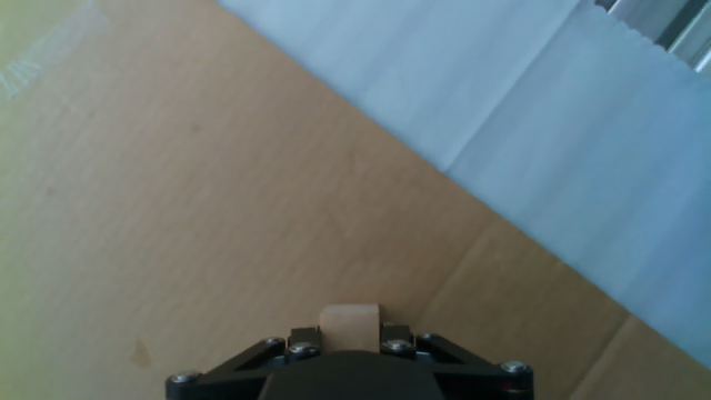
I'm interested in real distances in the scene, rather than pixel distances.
The direct distance between the point at (328, 296) and the point at (408, 312) works out to 35 mm.
The z-distance from the camera to the point at (408, 312) is 212 mm.
Seen from the camera, the point at (328, 296) lies at a depth of 214 mm.
